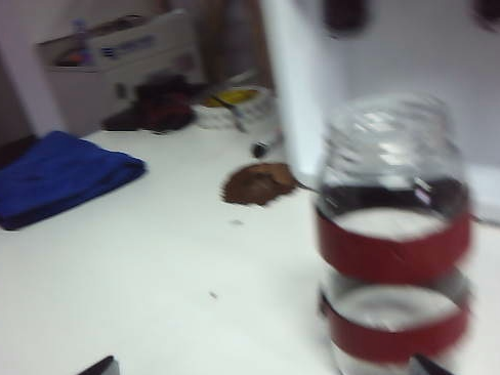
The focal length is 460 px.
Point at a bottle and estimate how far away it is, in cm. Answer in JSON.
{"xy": [393, 199], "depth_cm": 16.8}
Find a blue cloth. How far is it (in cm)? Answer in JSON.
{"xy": [66, 171], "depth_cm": 52.8}
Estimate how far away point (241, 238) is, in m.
0.380
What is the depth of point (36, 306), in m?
0.346
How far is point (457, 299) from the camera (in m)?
0.190
